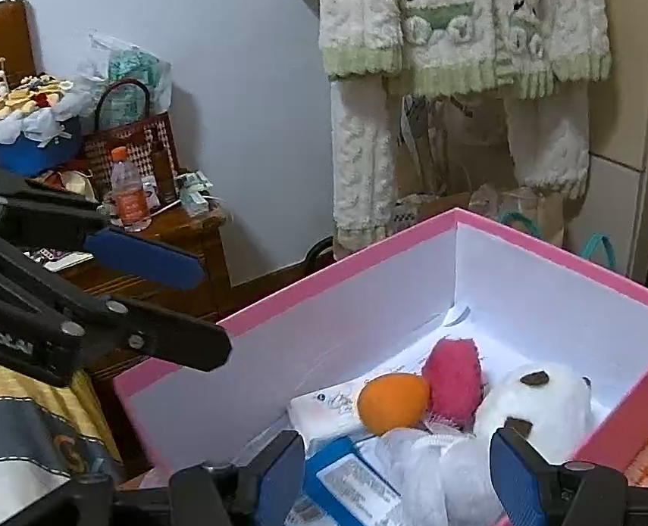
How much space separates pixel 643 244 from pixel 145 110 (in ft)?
3.88

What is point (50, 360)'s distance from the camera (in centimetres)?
15.7

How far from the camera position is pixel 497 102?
126.8 centimetres

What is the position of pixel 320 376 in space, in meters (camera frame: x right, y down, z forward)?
(-0.003, 0.083, 0.410)

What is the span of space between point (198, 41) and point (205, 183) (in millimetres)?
389

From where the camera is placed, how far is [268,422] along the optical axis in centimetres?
39.2

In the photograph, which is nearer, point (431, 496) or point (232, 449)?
point (431, 496)

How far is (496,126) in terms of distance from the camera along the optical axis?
1324mm

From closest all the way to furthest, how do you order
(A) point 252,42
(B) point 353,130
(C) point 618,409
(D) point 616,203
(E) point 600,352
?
1. (C) point 618,409
2. (E) point 600,352
3. (B) point 353,130
4. (D) point 616,203
5. (A) point 252,42

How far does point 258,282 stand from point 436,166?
0.62 meters

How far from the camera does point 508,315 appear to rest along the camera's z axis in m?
0.43

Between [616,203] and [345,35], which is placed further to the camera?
[616,203]

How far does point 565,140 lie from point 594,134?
83 mm

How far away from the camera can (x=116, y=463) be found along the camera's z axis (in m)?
0.95

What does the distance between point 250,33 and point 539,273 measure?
1236 mm

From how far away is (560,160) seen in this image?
115.2cm

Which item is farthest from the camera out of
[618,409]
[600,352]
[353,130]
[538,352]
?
[353,130]

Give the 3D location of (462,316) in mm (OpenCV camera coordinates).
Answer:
(118, 45, 473)

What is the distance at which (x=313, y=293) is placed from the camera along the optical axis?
1.239ft

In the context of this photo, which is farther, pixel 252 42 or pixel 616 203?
pixel 252 42

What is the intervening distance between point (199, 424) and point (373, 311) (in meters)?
0.15

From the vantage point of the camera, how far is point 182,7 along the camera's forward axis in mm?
1296

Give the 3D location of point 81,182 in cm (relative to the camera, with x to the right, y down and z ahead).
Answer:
(-53.6, -18.4, 116.0)
